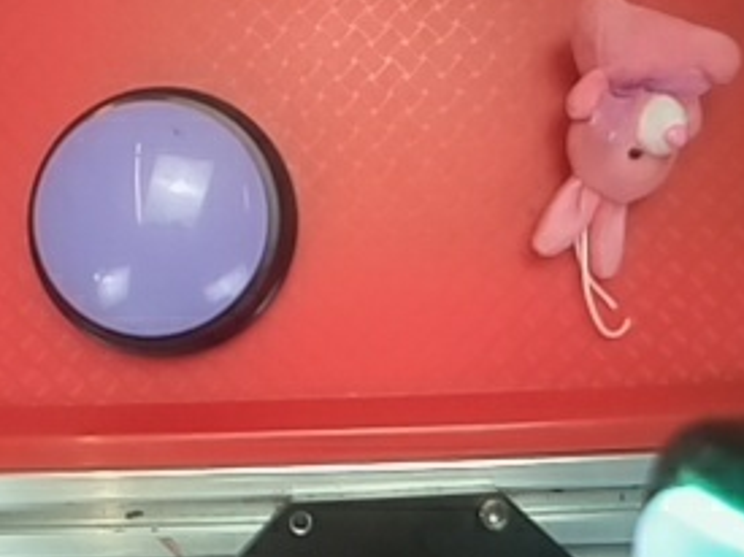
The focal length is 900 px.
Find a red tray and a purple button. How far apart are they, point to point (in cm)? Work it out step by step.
Red tray: at (315, 428), depth ~ 28.3 cm
Purple button: at (155, 217), depth ~ 27.2 cm
Gap in the image plane ~ 8.2 cm
Depth gap = 28.3 - 27.2 = 1.1 cm
Distance = sqrt(gap in the image plane**2 + depth gap**2) = sqrt(8.2**2 + 1.1**2) = 8.3 cm
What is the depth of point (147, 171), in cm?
27.3
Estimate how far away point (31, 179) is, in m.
0.300
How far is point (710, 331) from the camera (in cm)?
29.7
